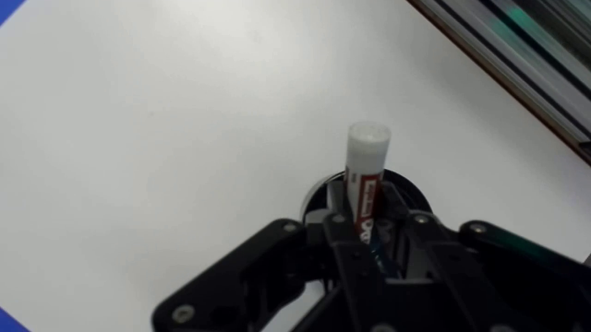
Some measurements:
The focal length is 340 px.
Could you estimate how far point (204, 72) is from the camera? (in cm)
34.0 cm

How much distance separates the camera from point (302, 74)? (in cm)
34.8 cm

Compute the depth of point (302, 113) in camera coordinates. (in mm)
345 mm

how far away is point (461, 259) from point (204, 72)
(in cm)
30.6 cm

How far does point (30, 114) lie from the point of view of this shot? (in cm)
33.0 cm

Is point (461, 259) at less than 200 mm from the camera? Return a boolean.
true

